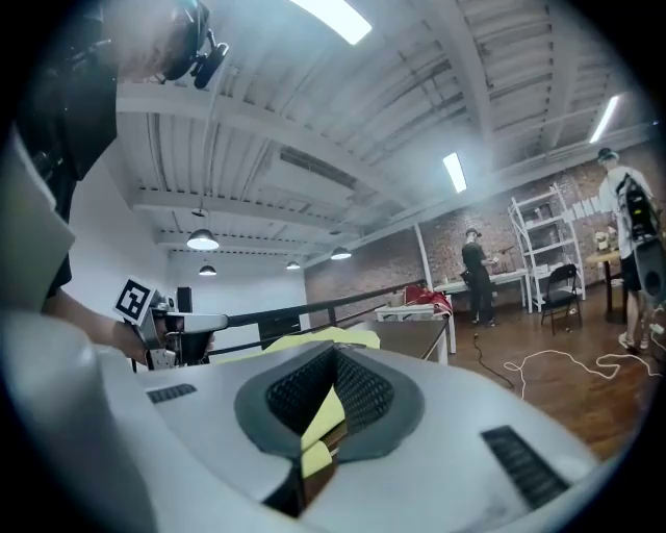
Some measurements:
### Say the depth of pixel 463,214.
It's about 2.84 m away.

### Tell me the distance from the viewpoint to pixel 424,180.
2.85 m.

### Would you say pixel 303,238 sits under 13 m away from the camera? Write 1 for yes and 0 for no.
1

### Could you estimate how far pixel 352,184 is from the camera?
2.83 m from the camera.

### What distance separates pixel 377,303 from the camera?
I'd estimate 4.61 m.

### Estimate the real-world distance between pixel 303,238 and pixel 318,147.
Just about 3.99 m.

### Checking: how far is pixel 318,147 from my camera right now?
Approximately 1.63 m.

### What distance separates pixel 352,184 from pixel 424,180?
They're about 1.59 m apart.

